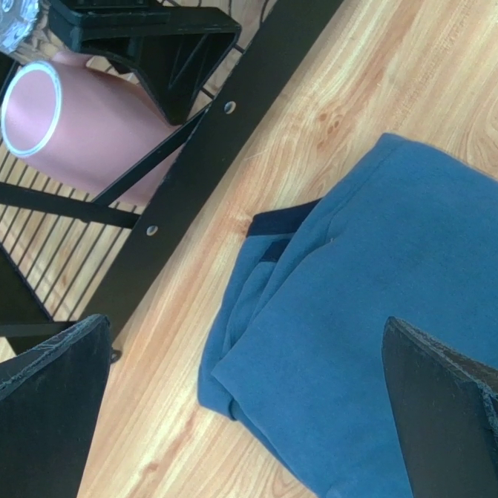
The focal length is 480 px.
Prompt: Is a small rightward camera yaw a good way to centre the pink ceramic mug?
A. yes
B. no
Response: B

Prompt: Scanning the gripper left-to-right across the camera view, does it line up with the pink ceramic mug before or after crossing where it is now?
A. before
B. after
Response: A

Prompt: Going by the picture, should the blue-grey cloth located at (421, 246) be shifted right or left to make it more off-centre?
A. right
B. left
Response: A

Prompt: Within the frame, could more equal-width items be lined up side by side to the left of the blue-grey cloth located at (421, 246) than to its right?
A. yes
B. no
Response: A

